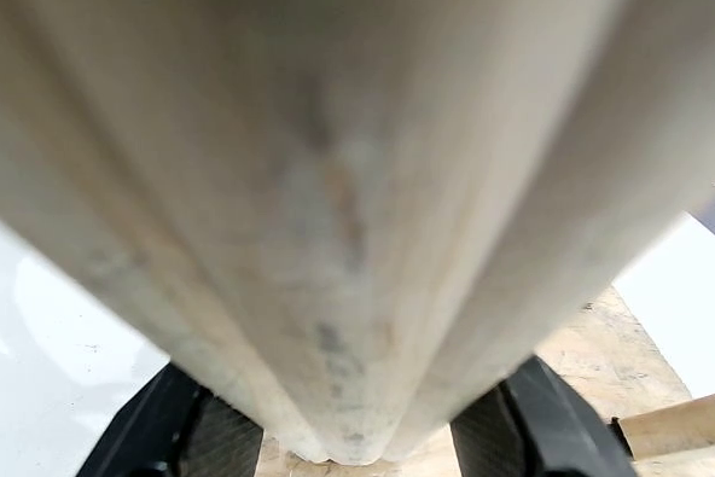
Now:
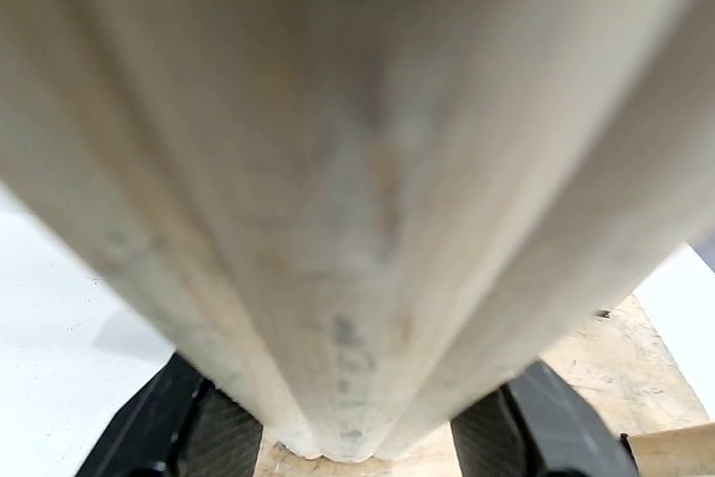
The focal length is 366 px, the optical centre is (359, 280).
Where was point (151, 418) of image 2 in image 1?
on the gripper
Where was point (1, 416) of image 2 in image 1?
out of view
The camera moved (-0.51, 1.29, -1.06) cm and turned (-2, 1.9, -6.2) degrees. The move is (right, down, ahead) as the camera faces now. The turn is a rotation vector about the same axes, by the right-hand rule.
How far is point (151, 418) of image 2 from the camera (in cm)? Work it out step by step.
Same point in image 1: it moves with the camera, so can't triangulate
Estimated depth ~ 5.9 cm
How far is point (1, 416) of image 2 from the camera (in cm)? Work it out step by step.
Same point in image 1: out of view, so can't triangulate
Estimated depth ~ 12.9 cm
